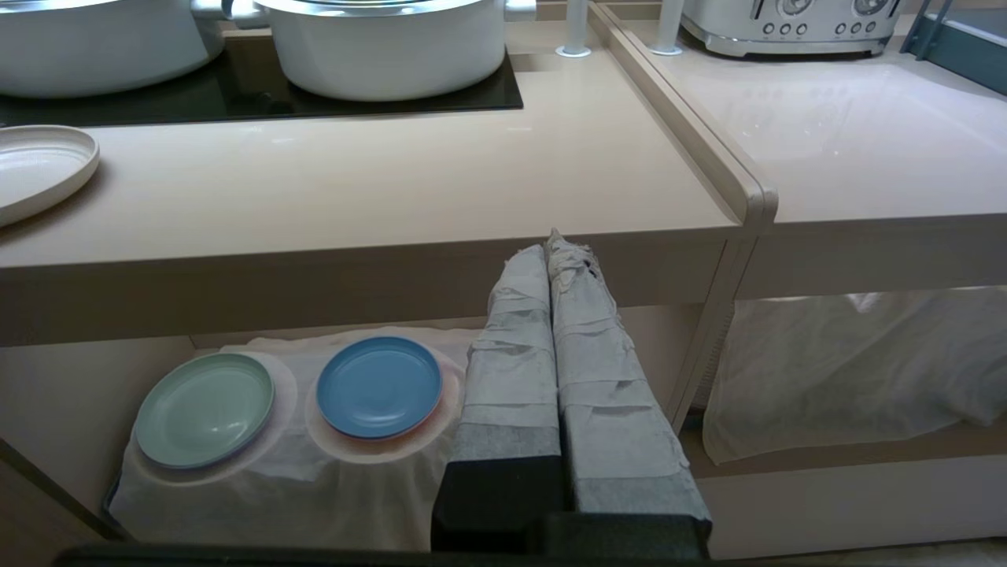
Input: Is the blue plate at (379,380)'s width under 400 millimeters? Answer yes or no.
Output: Yes.
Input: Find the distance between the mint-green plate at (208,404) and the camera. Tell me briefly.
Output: Maybe 783 millimeters.
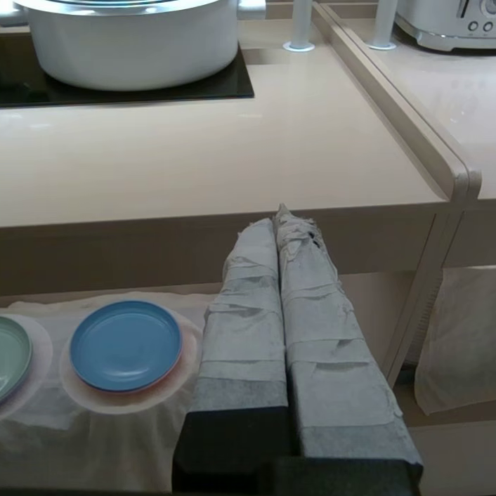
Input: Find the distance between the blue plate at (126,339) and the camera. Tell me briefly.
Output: Maybe 815 millimeters.
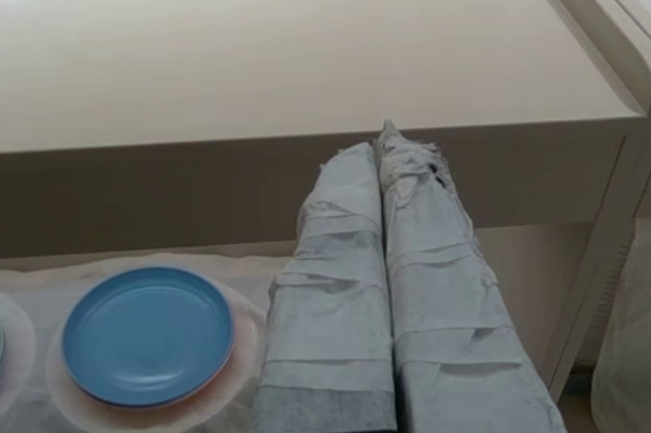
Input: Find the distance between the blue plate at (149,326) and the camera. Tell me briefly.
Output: Maybe 814 millimeters.
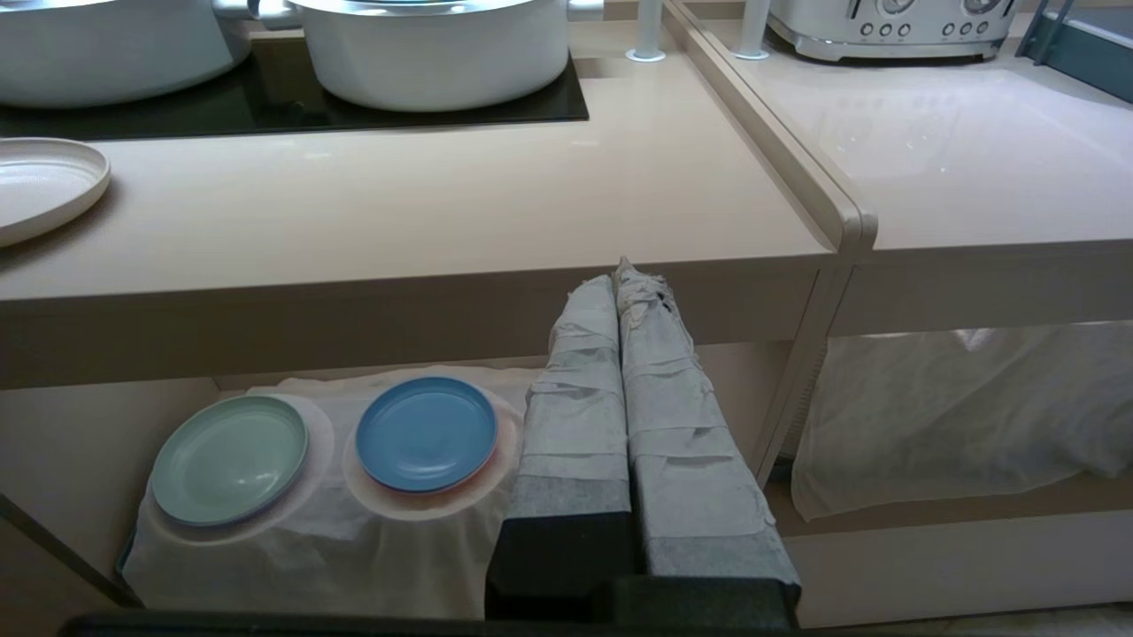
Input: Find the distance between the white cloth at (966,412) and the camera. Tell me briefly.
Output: Maybe 765 millimeters.
